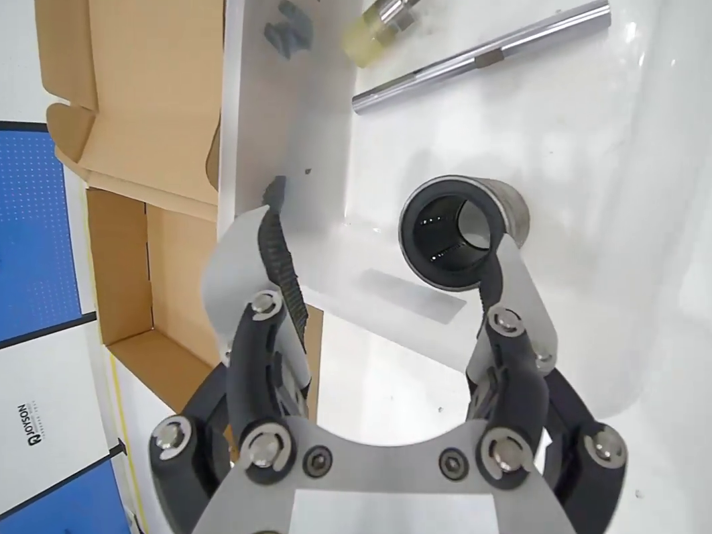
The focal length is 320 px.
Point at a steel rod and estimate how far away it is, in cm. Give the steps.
Position in the image: (481, 58)
Edges: (352, 101), (610, 10)
Apparent size = √((610 - 352)² + (101 - 10)²) = 274 px
Real size ≈ 15.1 cm
Depth = focal length · real size / apparent size = 320 · 15.1 / 274 = 17.6 cm
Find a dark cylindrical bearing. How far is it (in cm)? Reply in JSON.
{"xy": [460, 233], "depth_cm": 19.8}
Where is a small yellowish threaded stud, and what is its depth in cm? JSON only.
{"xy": [380, 28], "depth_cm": 19.7}
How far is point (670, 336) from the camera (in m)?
0.16
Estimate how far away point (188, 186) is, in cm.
23.9
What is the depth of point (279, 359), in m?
0.09
